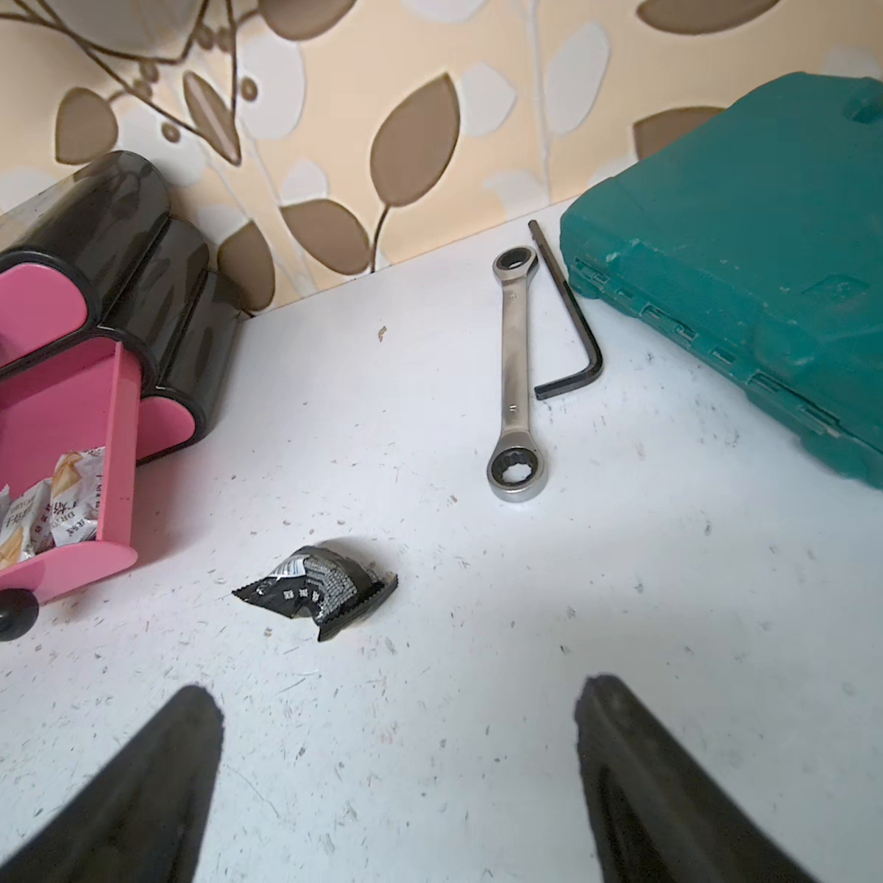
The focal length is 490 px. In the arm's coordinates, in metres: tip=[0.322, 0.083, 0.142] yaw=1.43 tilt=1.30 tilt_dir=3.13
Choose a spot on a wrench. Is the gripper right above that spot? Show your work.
Wrench: pixel (517, 476)
Spot straight below the gripper: (538, 849)
Gap right in the image ≈ 0.022 m (as if seen from straight overhead; perspective puts the point's pixel left of the landing spot)
Gap up in the image ≈ 0.161 m
Image right, in the arm's axes = (cos(yaw), sin(yaw)) = (cos(1.43), sin(1.43)) = (0.140, 0.990)
Image up, in the arm's axes = (-sin(yaw), cos(yaw)) = (-0.990, 0.140)
Move = gap right · image right + gap up · image up = 0.022 · (0.140, 0.990) + 0.161 · (-0.990, 0.140) = (-0.156, 0.044) m
Target = tip + move = (0.322, 0.083) + (-0.156, 0.044) = (0.166, 0.127) m
Length of the move = √((-0.156)² + 0.044²) = 0.162 m
Lined up (within 0.02 m)? 0.162 ≥ 0.02, so no
